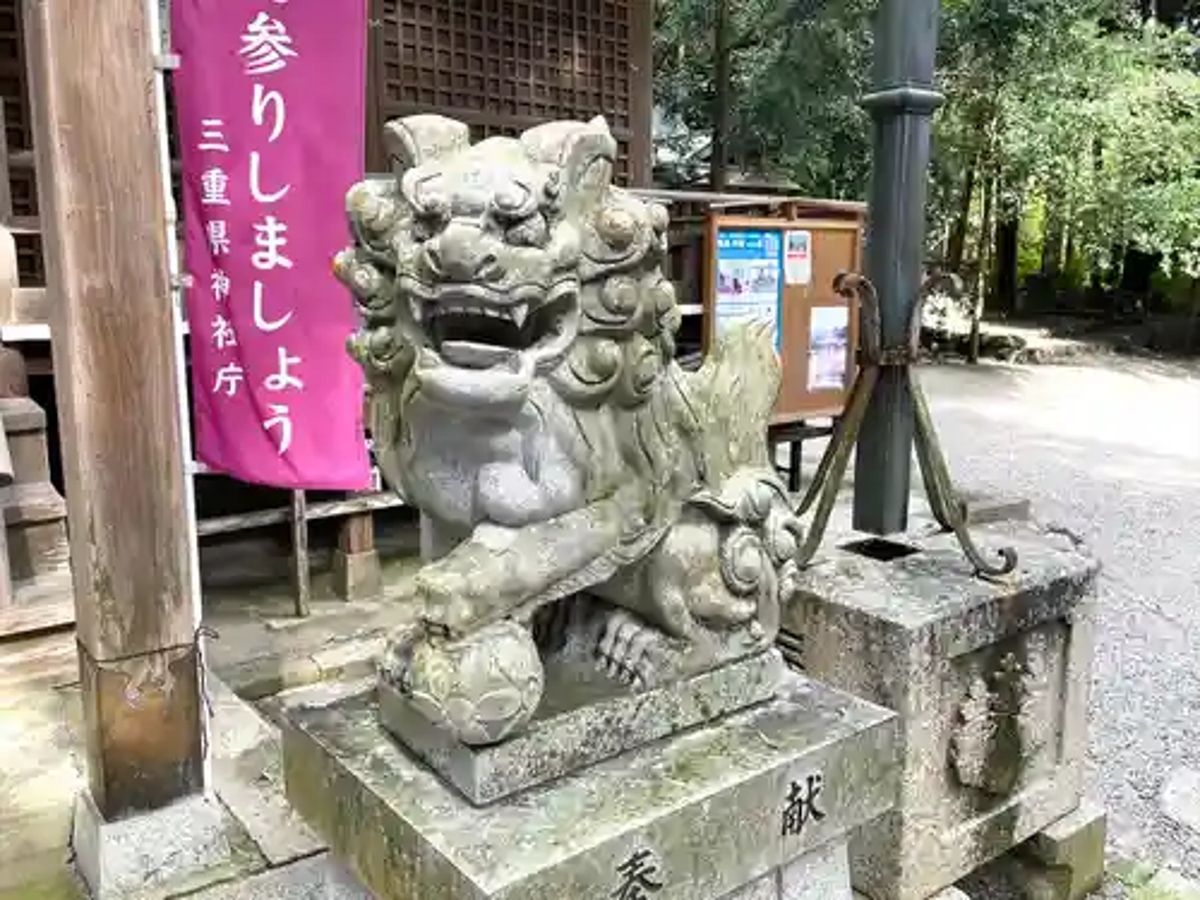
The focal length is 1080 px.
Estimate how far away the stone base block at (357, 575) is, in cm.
586.7
